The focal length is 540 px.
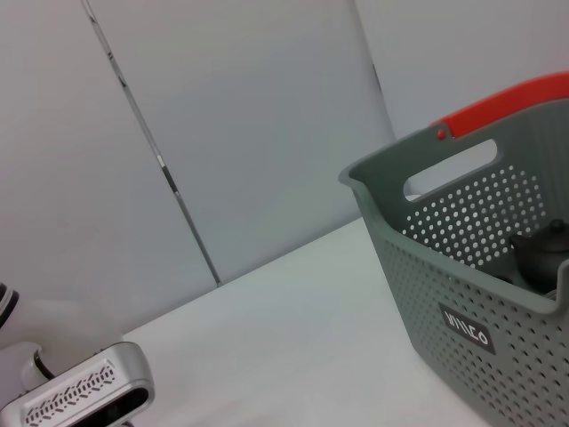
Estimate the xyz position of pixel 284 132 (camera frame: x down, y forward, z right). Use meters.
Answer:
(-0.131, 0.844, -0.010)

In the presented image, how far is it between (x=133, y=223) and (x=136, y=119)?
0.509ft

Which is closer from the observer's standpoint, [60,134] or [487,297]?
[487,297]

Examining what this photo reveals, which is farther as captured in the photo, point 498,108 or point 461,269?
point 498,108

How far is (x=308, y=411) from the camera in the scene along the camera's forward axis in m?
0.510

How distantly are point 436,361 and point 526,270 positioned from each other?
0.159 m

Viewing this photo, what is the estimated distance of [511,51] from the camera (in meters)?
0.604

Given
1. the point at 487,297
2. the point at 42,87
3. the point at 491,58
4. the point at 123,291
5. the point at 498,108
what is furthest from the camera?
the point at 123,291

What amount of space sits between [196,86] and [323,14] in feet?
0.721

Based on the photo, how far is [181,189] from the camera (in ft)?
2.694

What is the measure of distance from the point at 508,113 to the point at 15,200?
64.6 centimetres

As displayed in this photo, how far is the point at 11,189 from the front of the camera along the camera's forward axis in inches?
29.76

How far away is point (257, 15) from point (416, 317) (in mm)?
525

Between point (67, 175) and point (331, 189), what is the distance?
40.4cm

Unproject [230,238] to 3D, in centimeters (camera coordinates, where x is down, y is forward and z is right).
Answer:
(3.8, 86.3, -9.6)

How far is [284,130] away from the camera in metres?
0.843

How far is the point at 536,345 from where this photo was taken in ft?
0.998

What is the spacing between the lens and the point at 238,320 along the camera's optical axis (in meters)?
0.727

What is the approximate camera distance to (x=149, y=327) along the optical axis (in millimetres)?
817

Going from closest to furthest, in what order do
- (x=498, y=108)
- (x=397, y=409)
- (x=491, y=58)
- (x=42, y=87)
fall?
1. (x=397, y=409)
2. (x=498, y=108)
3. (x=491, y=58)
4. (x=42, y=87)

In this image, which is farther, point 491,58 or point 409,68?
point 409,68

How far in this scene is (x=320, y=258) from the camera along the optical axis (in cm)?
81.0

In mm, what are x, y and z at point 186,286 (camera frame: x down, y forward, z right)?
(114, 862, -167)
